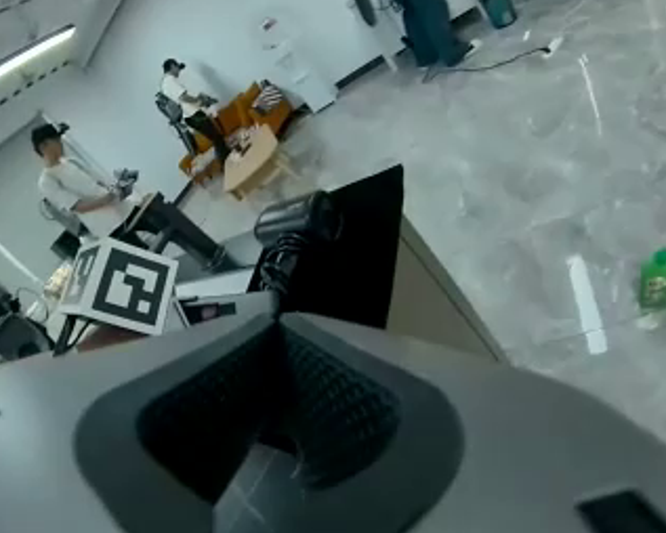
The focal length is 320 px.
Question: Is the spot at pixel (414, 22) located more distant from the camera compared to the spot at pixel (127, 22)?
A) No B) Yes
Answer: A)

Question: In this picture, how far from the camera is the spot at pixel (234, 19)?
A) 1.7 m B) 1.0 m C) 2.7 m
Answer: C)

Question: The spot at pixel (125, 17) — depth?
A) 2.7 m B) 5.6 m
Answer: A)

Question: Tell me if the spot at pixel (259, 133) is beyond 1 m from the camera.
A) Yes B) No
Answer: A)

